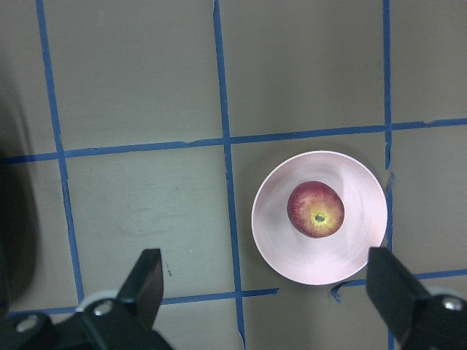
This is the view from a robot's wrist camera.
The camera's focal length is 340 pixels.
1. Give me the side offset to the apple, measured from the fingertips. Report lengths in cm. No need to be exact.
Right by 8 centimetres.
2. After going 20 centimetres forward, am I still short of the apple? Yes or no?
Yes.
